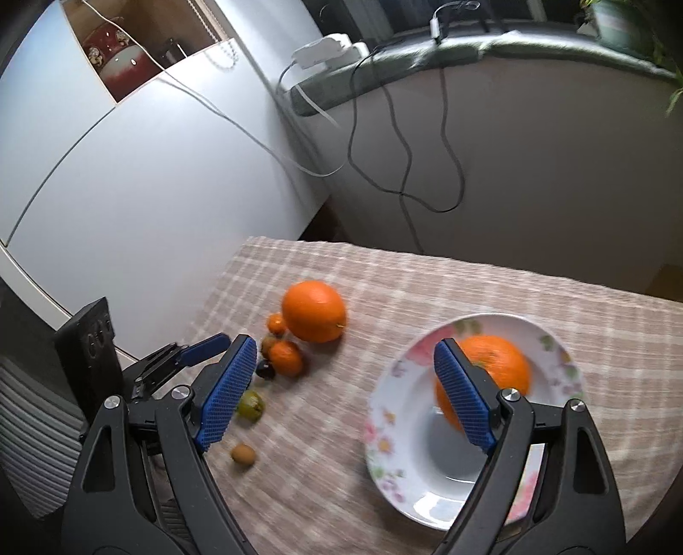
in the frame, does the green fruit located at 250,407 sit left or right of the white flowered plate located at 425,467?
left
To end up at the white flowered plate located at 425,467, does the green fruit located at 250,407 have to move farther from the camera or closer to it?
closer
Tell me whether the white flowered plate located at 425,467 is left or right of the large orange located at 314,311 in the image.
right
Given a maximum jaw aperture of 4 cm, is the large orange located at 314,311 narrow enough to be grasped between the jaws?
Nope
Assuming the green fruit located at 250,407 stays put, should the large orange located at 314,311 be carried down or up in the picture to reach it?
down
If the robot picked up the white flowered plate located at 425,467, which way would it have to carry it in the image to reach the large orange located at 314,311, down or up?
up
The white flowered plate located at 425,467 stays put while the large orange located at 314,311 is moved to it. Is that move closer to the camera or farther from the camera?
closer
